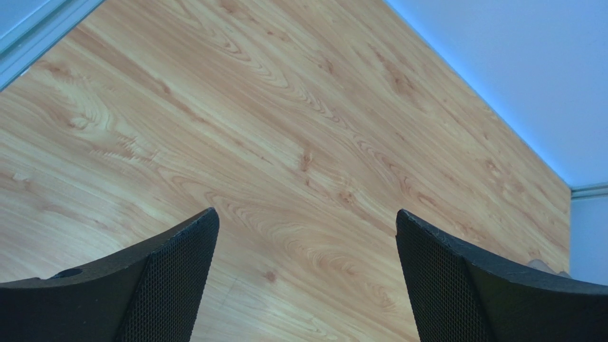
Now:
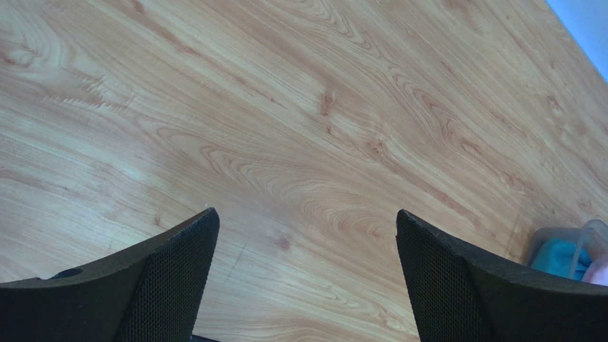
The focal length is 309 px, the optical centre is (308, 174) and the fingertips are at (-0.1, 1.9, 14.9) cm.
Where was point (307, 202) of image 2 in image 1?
[290, 241]
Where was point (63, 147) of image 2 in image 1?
[99, 189]
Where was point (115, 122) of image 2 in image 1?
[140, 171]
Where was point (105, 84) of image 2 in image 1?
[136, 143]
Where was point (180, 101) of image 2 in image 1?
[192, 157]
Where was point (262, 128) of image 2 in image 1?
[254, 179]
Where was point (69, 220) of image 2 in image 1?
[96, 247]
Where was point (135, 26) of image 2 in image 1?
[162, 102]
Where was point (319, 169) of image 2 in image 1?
[300, 214]
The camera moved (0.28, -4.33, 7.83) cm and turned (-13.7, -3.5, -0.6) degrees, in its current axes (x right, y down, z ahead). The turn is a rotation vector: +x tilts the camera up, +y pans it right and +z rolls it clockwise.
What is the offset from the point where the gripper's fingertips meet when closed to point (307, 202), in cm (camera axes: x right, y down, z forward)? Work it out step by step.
In image 1: (290, 241)
Lens distortion: small
Corrected for the turn = (290, 241) rotated by (13.7, 3.5, 0.6) degrees = (309, 166)
Disparity in y = 166 - 202 = -36 px
Pixels from centre = 166 - 174 = -8 px
Depth = (focal length * move down - pixels from centre * move ahead) / disparity = (309 * (-4.33) - (-8) * 7.83) / (-36) = (-1337.97 - (-62.64)) / (-36) = -1275.33 / (-36) = 35.4 cm
Right of the camera = (x - centre x) * depth / focal length = (307 - 308) * 35.4 / 309 = -0.1 cm
Down from the camera = (y - centre y) * depth / focal length = (202 - 174) * 35.4 / 309 = 3.2 cm
Offset = (right, down, depth) - fingertips = (-0.1, 3.2, 35.4) - (-0.1, 1.9, 14.9) = (0.0, 1.3, 20.5) cm
Would the fingertips close on that exact spot? no
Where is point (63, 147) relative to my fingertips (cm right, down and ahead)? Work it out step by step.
In image 1: (99, 189)
Lens distortion: small
Corrected for the turn = (99, 189) rotated by (13.7, 3.5, 0.6) degrees = (122, 113)
Disparity in x = 122 - 63 = 59 px
Pixels from centre = 122 - 308 = -186 px
Depth = (focal length * move right - pixels from centre * move ahead) / disparity = (309 * 0.28 - (-186) * 7.83) / 59 = (86.52 - (-1456.38)) / 59 = 1542.9 / 59 = 26.2 cm
Right of the camera ~ -21.0 cm
Down from the camera ~ -2.3 cm
Offset = (right, down, depth) - fingertips = (-21.0, -2.3, 26.2) - (-0.1, 1.9, 14.9) = (-20.9, -4.2, 11.3) cm
Would the fingertips close on that exact spot? no
